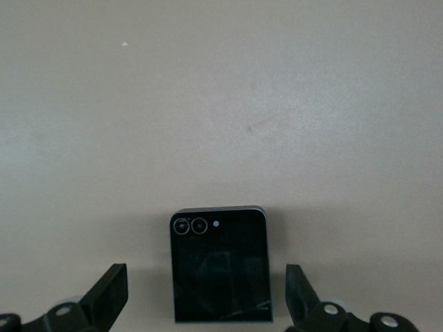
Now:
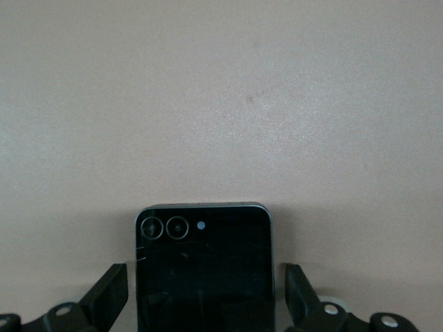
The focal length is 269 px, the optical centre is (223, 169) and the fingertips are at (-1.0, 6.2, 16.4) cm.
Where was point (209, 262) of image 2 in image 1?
[222, 249]
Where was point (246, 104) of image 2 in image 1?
[246, 133]
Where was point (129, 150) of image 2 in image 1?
[160, 169]
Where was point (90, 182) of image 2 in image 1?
[133, 194]
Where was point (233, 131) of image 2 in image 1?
[237, 153]
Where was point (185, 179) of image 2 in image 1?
[203, 190]
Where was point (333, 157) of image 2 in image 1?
[312, 170]
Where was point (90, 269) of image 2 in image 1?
[136, 257]
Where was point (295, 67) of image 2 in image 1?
[283, 103]
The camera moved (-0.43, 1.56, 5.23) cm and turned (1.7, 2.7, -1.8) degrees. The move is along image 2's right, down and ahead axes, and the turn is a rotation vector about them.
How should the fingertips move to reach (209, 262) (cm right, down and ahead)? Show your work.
Match in image 1: (222, 249)
Lens distortion: small
Without the rotation = (222, 249) rotated by (-1.7, -2.7, 1.8) degrees = (207, 258)
Disparity in y = 258 - 262 = -4 px, too small to triangulate
Estimated depth ≈ 13.4 cm
Right of the camera = (x - centre x) × depth / focal length = (209 - 223) × 13.4 / 269 = -0.7 cm
Down from the camera = (y - centre y) × depth / focal length = (262 - 169) × 13.4 / 269 = 4.6 cm
From the fingertips = (right, down, depth) - fingertips = (-0.7, 4.6, 13.4) - (-1.0, 6.2, 16.4) = (0.3, -1.6, -3.0) cm
Would the fingertips close on that exact spot? no
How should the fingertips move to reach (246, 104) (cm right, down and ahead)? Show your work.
Match in image 1: (246, 133)
Lens distortion: small
Without the rotation = (246, 133) rotated by (-1.7, -2.7, 1.8) degrees = (234, 142)
Disparity in y = 142 - 104 = 38 px
Pixels from centre = 142 - 169 = -27 px
Depth = (focal length × move down - pixels from centre × move ahead) / disparity = (269 × 1.56 - (-27) × 5.23) / 38 = (419.64 - (-141.21)) / 38 = 560.85 / 38 = 14.8 cm
Right of the camera = (x - centre x) × depth / focal length = (246 - 223) × 14.8 / 269 = 1.3 cm
Down from the camera = (y - centre y) × depth / focal length = (104 - 169) × 14.8 / 269 = -3.6 cm
From the fingertips = (right, down, depth) - fingertips = (1.3, -3.6, 14.8) - (-1.0, 6.2, 16.4) = (2.3, -9.8, -1.6) cm
Would the fingertips close on that exact spot? no
